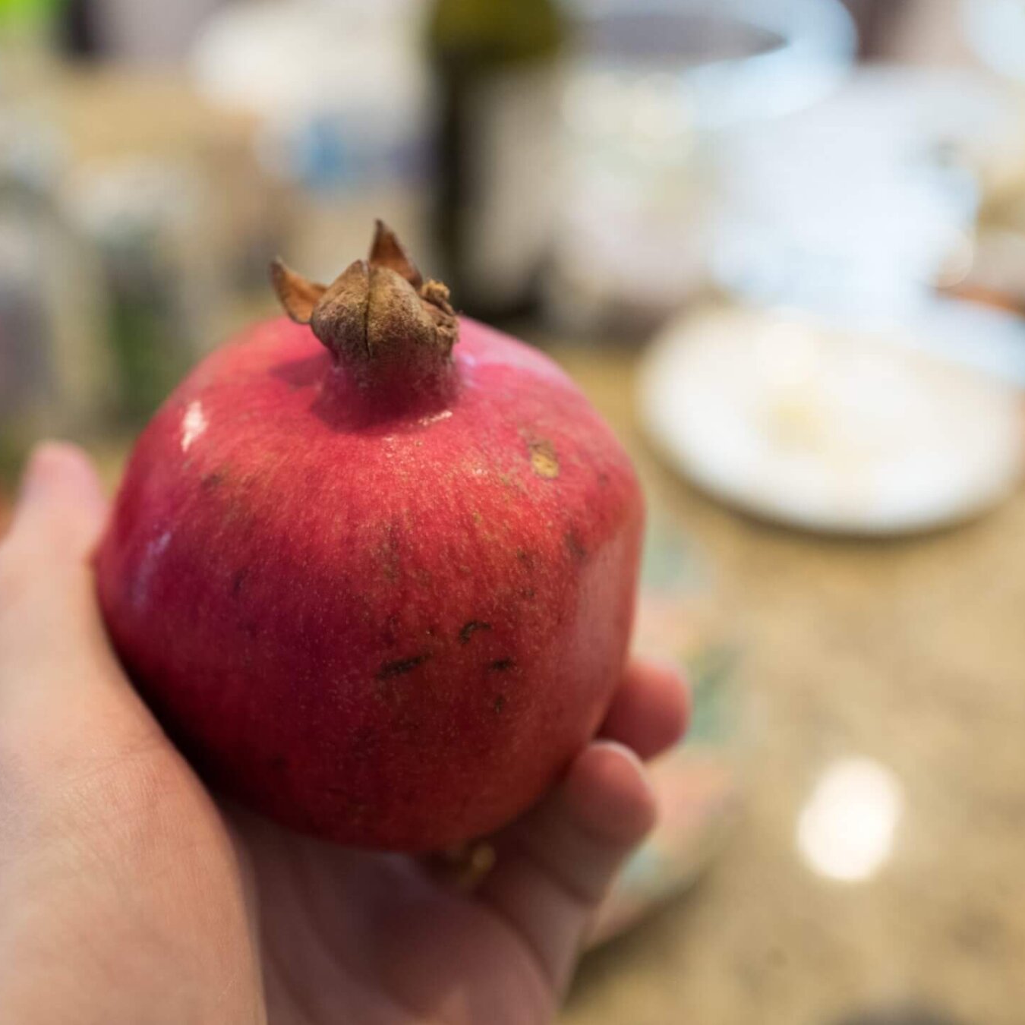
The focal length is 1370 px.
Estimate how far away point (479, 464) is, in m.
0.242
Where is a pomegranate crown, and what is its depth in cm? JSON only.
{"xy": [377, 318], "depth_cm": 23.7}
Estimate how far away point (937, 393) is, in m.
0.590
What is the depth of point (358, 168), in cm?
70.5
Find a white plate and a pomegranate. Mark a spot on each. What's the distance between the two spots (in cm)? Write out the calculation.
White plate: at (831, 424), depth ≈ 57.9 cm
Pomegranate: at (376, 564), depth ≈ 23.2 cm
Offset in the image plane ≈ 20.8 cm
Depth offset = 57.9 - 23.2 = 34.7 cm
Straight-line distance = sqrt(offset in the image plane^2 + depth offset^2) = sqrt(20.8^2 + 34.7^2) = 40.5 cm
